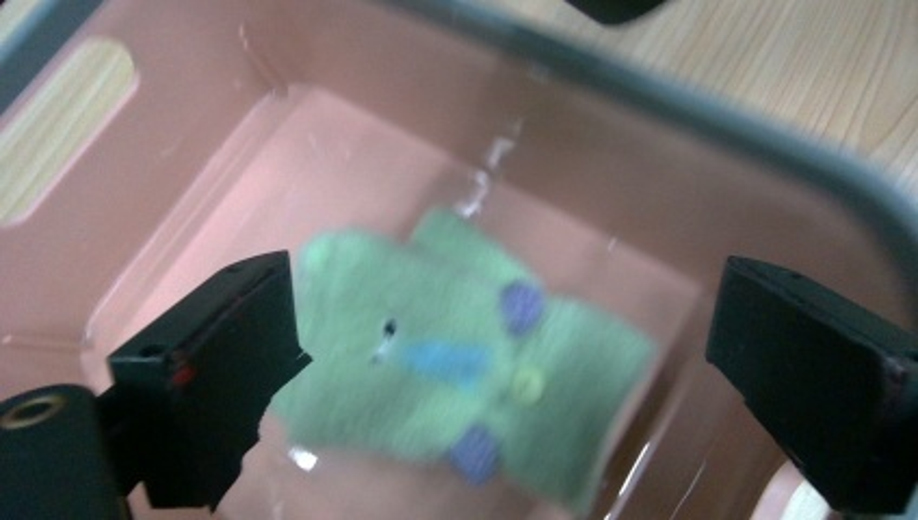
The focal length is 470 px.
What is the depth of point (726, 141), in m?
0.109
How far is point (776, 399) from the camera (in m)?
0.076
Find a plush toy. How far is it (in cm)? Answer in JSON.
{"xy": [473, 373], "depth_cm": 14.1}
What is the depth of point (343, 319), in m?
0.144
